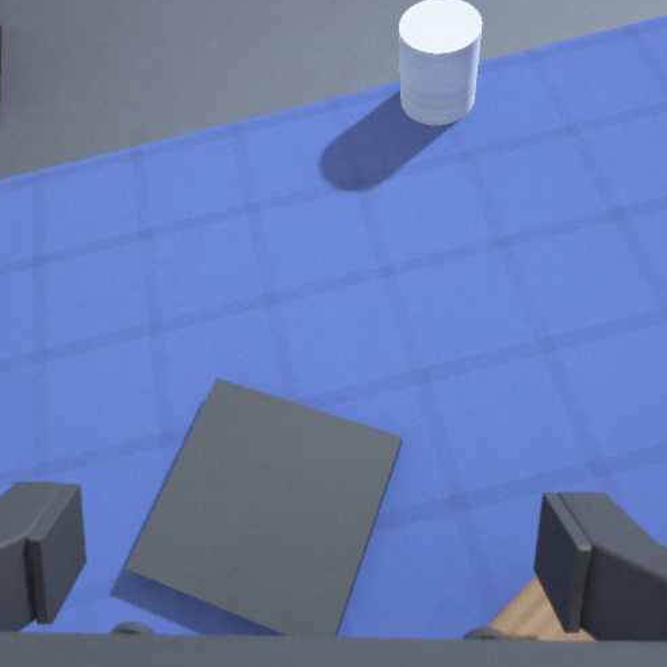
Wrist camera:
range to the point at (310, 517) (cm) = 17.7
distance camera to the cylinder @ (439, 60) (cm) = 21.7
proximity winner the tile @ (269, 510) vs the point at (98, 18) = tile @ (269, 510)
distance from the tile @ (269, 510) to the point at (226, 497) (cm) = 1.2
